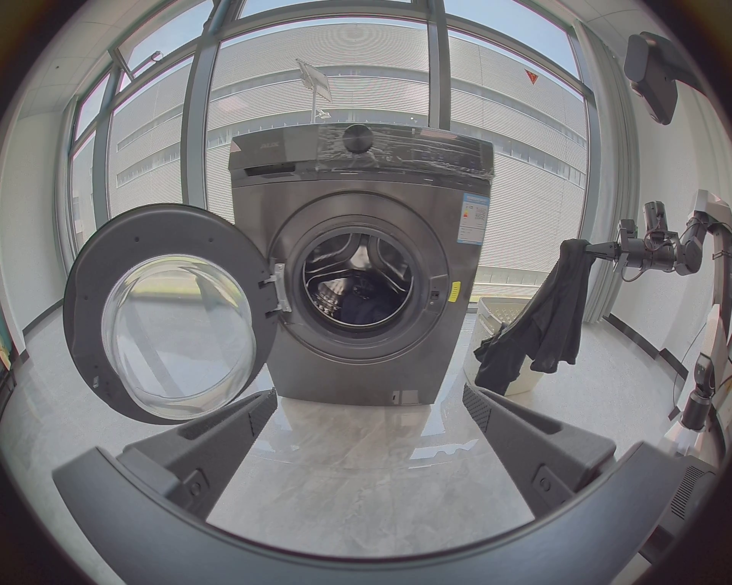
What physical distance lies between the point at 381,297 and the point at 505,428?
0.62m

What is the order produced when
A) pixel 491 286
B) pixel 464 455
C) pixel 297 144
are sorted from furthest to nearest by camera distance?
pixel 491 286, pixel 464 455, pixel 297 144

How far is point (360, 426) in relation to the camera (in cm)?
59.6

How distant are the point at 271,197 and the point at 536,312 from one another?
628 millimetres

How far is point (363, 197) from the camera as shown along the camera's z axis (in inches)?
15.06

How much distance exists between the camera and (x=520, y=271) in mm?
1299

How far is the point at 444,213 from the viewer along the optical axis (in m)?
0.39

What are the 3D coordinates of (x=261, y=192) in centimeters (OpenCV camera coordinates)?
(-22.6, -21.7, 37.3)

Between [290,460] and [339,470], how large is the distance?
0.15m

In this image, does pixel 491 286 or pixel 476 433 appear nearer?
pixel 476 433

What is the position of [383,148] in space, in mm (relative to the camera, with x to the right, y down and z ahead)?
(35, -279, 332)

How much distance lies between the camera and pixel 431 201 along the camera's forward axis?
0.38 meters

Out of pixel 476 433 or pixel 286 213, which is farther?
pixel 476 433

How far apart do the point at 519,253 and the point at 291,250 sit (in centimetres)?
156.0

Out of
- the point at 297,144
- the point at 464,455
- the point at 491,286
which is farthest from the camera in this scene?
the point at 491,286

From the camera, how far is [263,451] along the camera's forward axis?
18.72 inches

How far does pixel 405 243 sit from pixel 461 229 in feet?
0.42

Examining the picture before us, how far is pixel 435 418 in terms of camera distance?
0.62m

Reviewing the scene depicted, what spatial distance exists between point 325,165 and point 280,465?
0.79 meters

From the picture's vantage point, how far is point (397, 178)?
1.182ft

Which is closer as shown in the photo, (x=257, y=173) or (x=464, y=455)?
(x=257, y=173)

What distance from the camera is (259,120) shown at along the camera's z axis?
2.801 ft

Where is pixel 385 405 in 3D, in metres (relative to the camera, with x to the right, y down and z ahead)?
(0.071, 0.411, 0.655)
